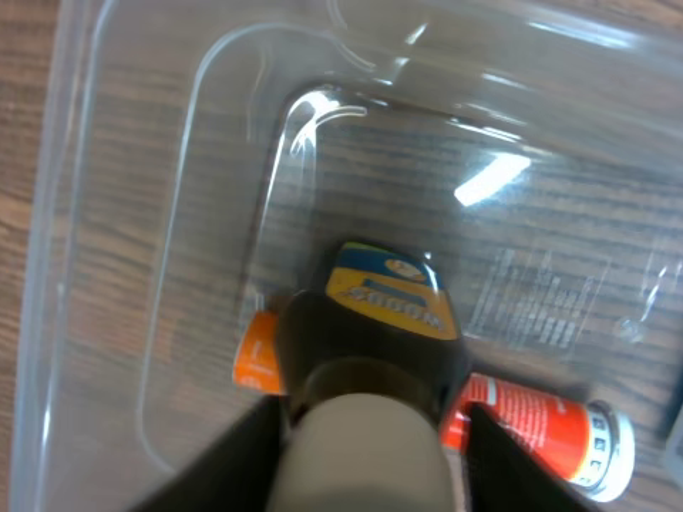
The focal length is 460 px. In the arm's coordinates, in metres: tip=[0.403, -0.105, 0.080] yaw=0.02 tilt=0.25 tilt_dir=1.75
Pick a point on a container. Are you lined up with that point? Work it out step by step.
Container: pixel (576, 154)
Going straight down, the gripper lands at: (378, 298)
Error right in the picture ≈ 0.070 m
Error up in the picture ≈ 0.055 m
Picture right, in the arm's axes = (cos(yaw), sin(yaw)) = (cos(0.02), sin(0.02)) = (1.000, 0.020)
Picture up, in the arm's axes = (-sin(yaw), cos(yaw)) = (-0.020, 1.000)
Move = error right × picture right + error up × picture up = 0.070 × (1.000, 0.020) + 0.055 × (-0.020, 1.000) = (0.069, 0.056) m
Goal = tip + move = (0.403, -0.105) + (0.069, 0.056) = (0.472, -0.049) m
Distance to move = √(0.069² + 0.056²) = 0.089 m
Lined up (within 0.02 m)? 0.089 ≥ 0.02, so no
